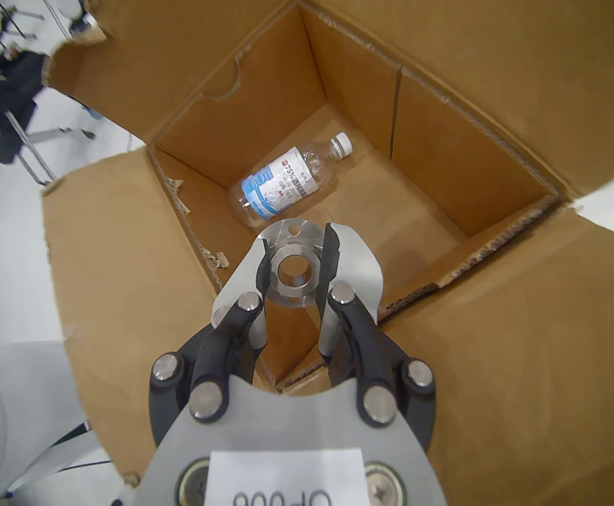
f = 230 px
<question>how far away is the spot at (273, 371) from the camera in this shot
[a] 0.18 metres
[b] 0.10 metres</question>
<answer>a</answer>
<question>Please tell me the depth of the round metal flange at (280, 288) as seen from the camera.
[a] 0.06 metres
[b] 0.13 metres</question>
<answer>b</answer>
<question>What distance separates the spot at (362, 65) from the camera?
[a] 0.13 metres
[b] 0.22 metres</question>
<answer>b</answer>
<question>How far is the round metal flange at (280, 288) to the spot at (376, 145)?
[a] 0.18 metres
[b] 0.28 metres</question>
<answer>b</answer>
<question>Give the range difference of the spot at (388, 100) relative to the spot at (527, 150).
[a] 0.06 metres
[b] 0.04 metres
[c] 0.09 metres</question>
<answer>c</answer>
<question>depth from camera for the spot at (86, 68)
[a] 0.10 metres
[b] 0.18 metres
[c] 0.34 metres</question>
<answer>b</answer>
